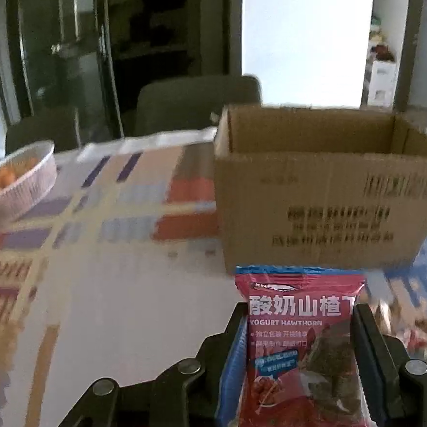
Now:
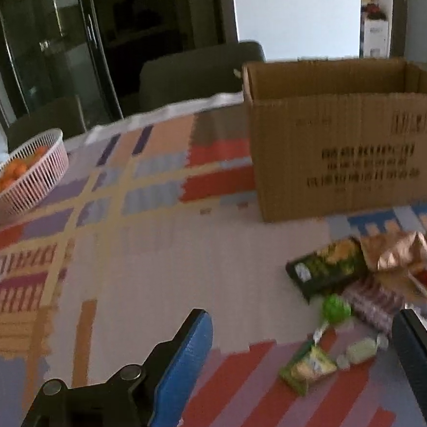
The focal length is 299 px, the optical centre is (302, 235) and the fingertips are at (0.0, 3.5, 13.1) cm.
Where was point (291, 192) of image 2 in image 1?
[255, 250]
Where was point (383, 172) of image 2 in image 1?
[353, 235]
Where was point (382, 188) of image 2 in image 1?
[352, 251]
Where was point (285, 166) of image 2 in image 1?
[249, 223]
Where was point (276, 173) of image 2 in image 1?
[239, 230]
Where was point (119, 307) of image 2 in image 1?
[78, 338]
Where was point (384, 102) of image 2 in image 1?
[358, 162]
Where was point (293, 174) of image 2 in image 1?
[257, 232]
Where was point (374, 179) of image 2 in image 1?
[344, 242]
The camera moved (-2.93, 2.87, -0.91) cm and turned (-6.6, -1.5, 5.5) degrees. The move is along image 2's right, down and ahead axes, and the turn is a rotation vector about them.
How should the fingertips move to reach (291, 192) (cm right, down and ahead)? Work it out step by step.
Same point in image 1: (255, 250)
Lens distortion: small
Corrected for the turn = (255, 250) rotated by (6.6, 1.5, -5.5) degrees = (263, 220)
Disparity in x = 263 - 291 = -28 px
Pixels from centre = 263 - 302 = -39 px
Depth = (focal length × move right - pixels from centre × move ahead) / disparity = (299 × (-2.93) - (-39) × (-0.91)) / (-28) = (-876.07 - 35.49) / (-28) = -911.56 / (-28) = 32.6 cm
Right of the camera = (x - centre x) × depth / focal length = (291 - 302) × 32.6 / 299 = -1.2 cm
Down from the camera = (y - centre y) × depth / focal length = (192 - 235) × 32.6 / 299 = -4.7 cm
Offset = (right, down, depth) - fingertips = (-1.2, -4.7, 32.6) - (0.0, 3.5, 13.1) = (-1.2, -8.2, 19.5) cm
Would closing now pinch that exact spot? no
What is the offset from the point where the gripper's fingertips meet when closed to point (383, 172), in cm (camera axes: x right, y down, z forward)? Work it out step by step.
Same point in image 1: (353, 235)
Lens distortion: too large to triangulate
Depth by eye ≈ 32.1 cm
Right of the camera ≈ 9.1 cm
Down from the camera ≈ -7.1 cm
Offset = (right, down, depth) - fingertips = (9.1, -7.1, 32.1) - (0.0, 3.5, 13.1) = (9.1, -10.6, 19.0) cm
Would closing now pinch that exact spot? no
